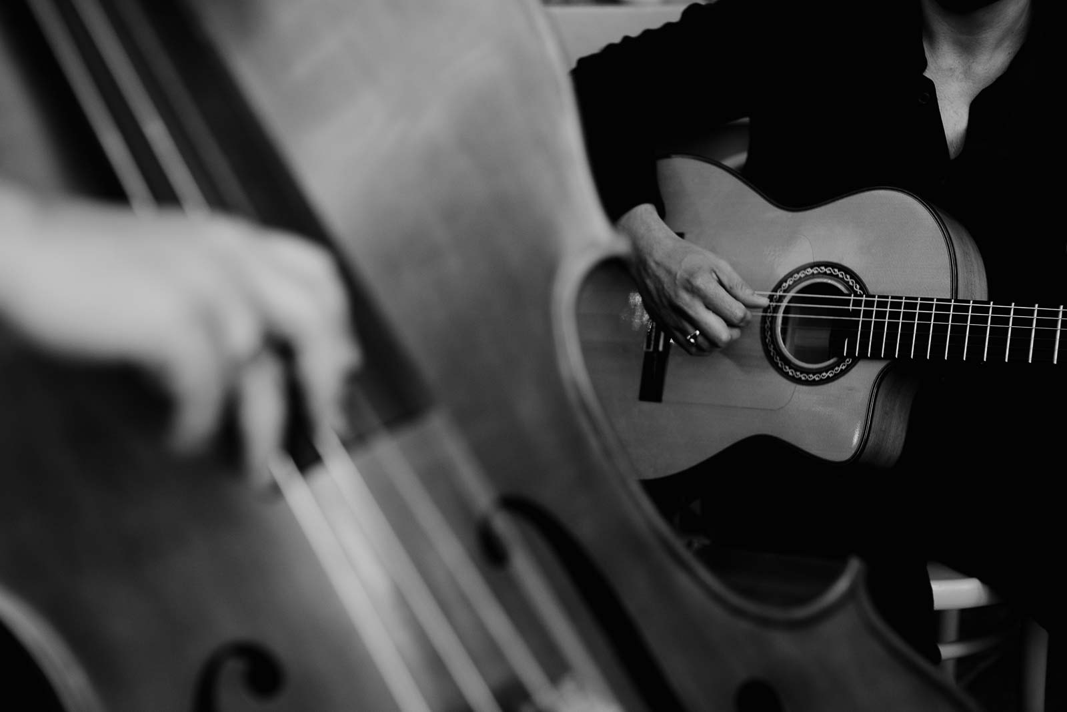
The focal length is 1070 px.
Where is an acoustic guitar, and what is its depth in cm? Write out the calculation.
Pixel: (805, 331)
Endpoints: (588, 361), (1057, 305)
Apparent size = sqrt((1057 - 588)^2 + (361 - 305)^2) = 472 px
Actual size ≈ 45.2 cm
Distance = focal length * actual size / apparent size = 1070 * 45.2 / 472 = 102.5 cm
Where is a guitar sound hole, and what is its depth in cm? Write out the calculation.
Pixel: (814, 323)
Endpoints: (803, 368), (824, 279)
Apparent size = sqrt((824 - 803)^2 + (368 - 279)^2) = 91 px
Actual size ≈ 8.6 cm
Distance = focal length * actual size / apparent size = 1070 * 8.6 / 91 = 101.1 cm
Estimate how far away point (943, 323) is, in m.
0.95
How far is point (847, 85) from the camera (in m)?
1.09
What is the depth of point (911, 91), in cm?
104.8
